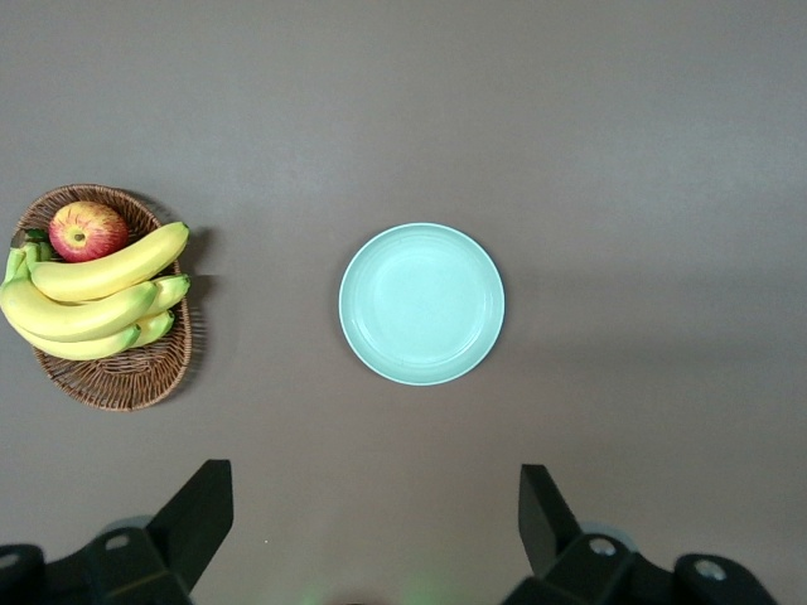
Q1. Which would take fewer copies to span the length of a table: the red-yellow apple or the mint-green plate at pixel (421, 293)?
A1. the mint-green plate

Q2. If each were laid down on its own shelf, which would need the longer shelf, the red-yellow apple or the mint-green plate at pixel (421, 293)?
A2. the mint-green plate

